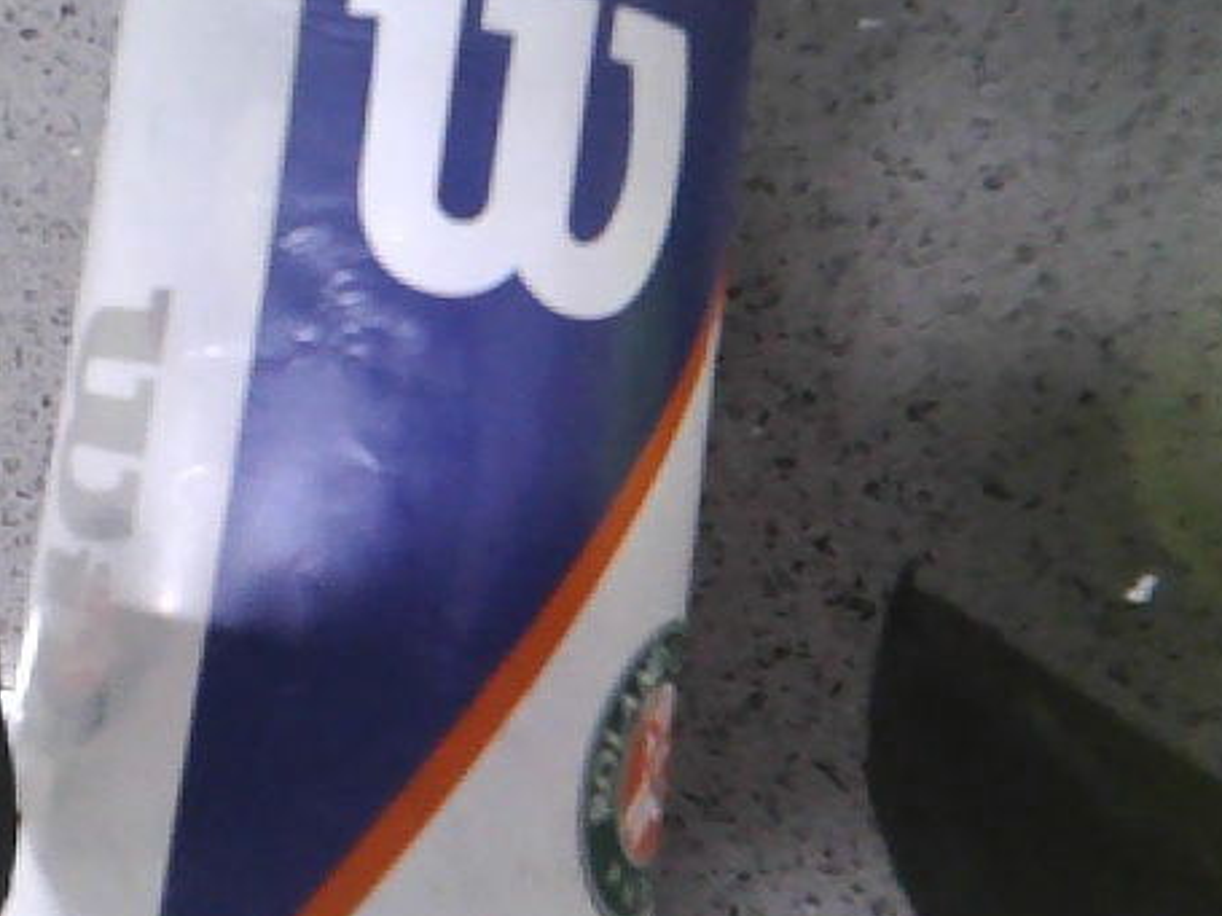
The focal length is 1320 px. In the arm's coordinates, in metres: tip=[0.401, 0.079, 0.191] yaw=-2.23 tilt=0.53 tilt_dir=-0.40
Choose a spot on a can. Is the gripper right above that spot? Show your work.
Can: at (350, 664)
Spot straight below the gripper: (453, 705)
Gap right in the image ≈ -0.008 m
Gap up in the image ≈ 0.004 m
Image right, in the arm's axes = (cos(yaw), sin(yaw)) = (cos(-2.23), sin(-2.23)) = (-0.612, -0.790)
Image up, in the arm's axes = (-sin(yaw), cos(yaw)) = (0.790, -0.612)
Move = gap right × image right + gap up × image up = -0.008 × (-0.612, -0.790) + 0.004 × (0.790, -0.612) = (0.008, 0.004) m
New position = tip + move = (0.401, 0.079) + (0.008, 0.004) = (0.409, 0.083) m
Distance to move = √(0.008² + 0.004²) = 0.009 m
Lined up (within 0.02 m)? 0.009 < 0.02, so yes
